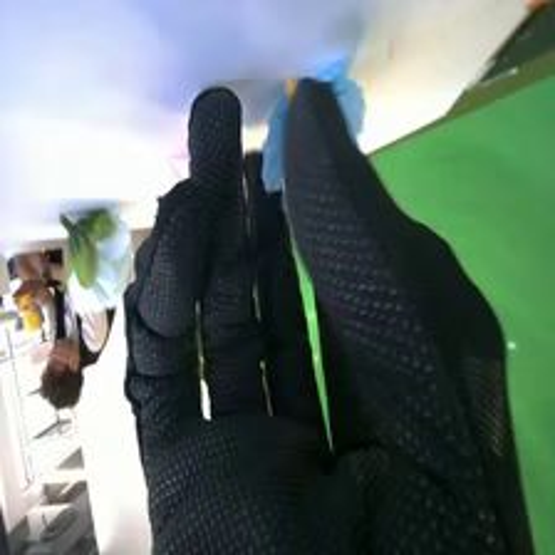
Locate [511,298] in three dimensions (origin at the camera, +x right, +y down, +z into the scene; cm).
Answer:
(86.8, 4.8, 103.9)

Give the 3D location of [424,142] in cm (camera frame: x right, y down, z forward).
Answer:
(57.1, -29.6, 109.7)

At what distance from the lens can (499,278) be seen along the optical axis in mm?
1048

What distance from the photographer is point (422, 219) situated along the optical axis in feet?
3.708

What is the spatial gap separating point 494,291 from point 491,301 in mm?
23

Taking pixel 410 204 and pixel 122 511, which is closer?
pixel 410 204

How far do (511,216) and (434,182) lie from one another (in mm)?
265

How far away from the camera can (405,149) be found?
44.38 inches

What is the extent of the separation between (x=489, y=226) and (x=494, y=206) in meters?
0.043

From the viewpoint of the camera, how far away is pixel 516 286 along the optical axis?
1029 millimetres

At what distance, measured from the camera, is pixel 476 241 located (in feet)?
3.490

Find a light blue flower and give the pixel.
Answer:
(353, 105)

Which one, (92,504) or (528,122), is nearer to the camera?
(528,122)

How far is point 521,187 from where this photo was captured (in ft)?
3.254

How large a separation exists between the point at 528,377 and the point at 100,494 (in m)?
3.903

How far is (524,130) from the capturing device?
97.2 cm

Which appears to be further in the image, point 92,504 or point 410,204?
point 92,504

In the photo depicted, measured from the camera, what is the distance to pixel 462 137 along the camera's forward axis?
1046mm
